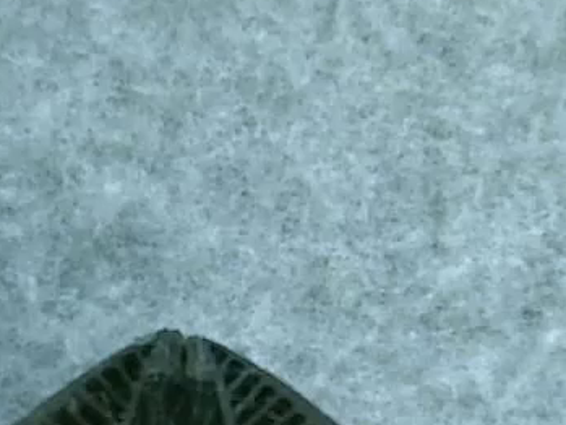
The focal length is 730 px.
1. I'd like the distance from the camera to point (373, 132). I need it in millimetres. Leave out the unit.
147
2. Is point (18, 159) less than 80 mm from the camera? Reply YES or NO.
NO
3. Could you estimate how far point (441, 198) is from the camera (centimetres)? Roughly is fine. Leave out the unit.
15
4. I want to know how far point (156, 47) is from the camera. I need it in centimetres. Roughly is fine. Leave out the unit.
14
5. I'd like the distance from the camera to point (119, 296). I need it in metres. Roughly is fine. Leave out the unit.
0.13
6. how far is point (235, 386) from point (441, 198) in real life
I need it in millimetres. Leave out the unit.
62
